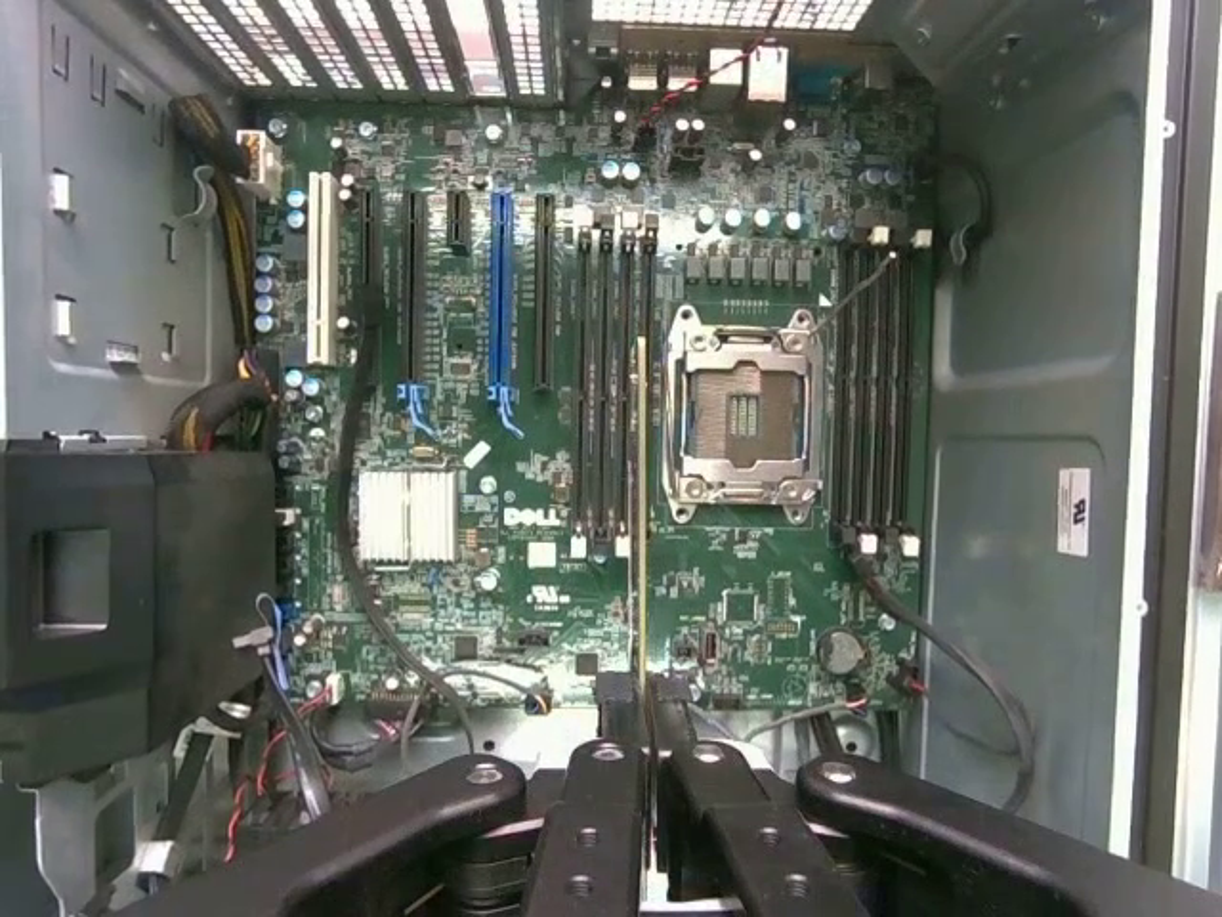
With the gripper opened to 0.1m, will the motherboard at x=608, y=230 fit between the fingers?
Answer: no
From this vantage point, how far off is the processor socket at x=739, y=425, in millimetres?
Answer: 361mm
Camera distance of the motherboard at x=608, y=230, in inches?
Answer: 13.6in
